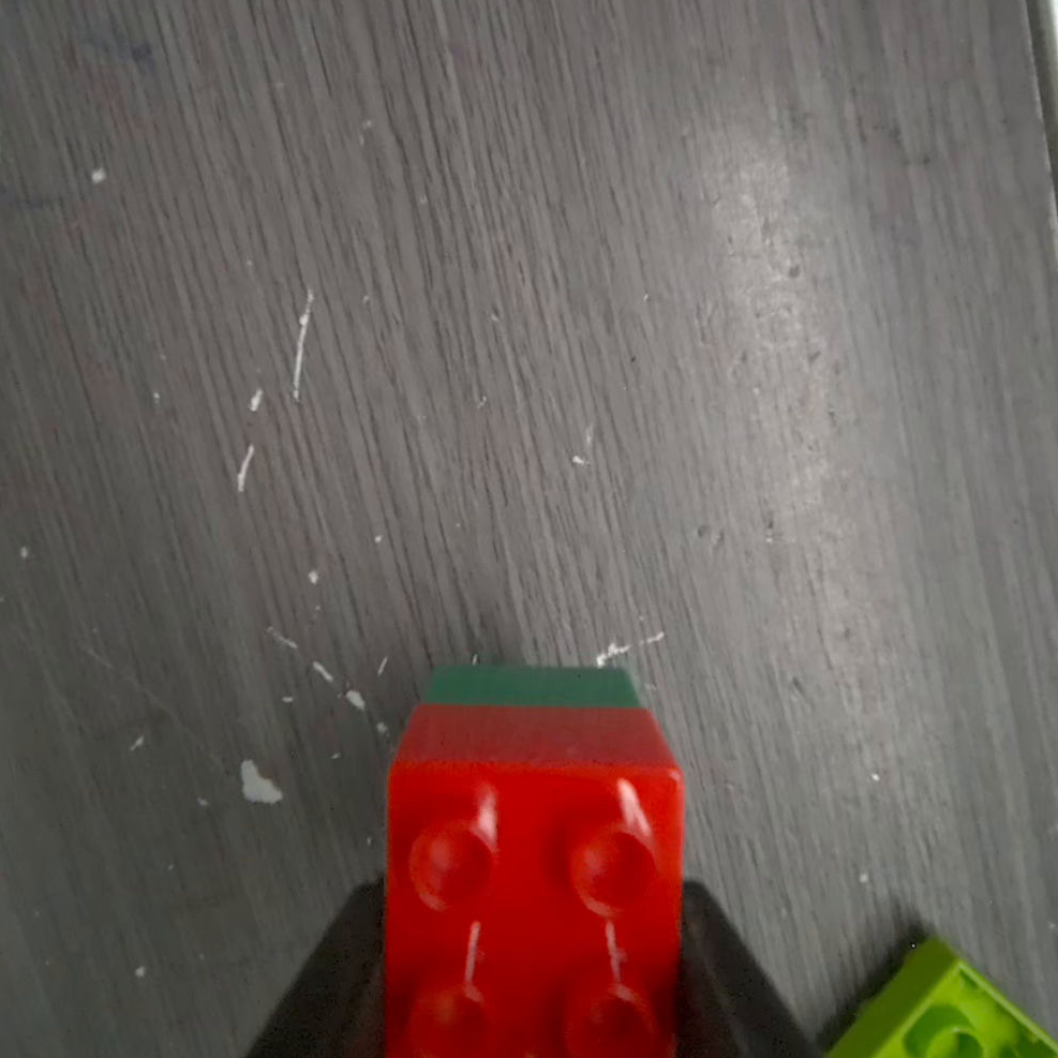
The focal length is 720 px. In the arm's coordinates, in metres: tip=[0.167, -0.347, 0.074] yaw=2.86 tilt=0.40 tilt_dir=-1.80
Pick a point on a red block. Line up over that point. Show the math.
Red block: at (532, 905)
Going straight down, the gripper lands at: (515, 927)
Error right in the picture ≈ 0.002 m
Error up in the picture ≈ 0.017 m
Picture right, in the arm's axes = (cos(yaw), sin(yaw)) = (cos(2.86), sin(2.86)) = (-0.961, 0.278)
Picture up, in the arm's axes = (-sin(yaw), cos(yaw)) = (-0.278, -0.961)
Move = error right * picture right + error up * picture up = 0.002 * (-0.961, 0.278) + 0.017 * (-0.278, -0.961) = (-0.007, -0.016) m
Target = tip + move = (0.167, -0.347) + (-0.007, -0.016) = (0.160, -0.363) m
Length of the move = sqrt((-0.007)^2 + (-0.016)^2) = 0.017 m
Already lined up (within 0.02 m)? 0.017 < 0.02, so yes
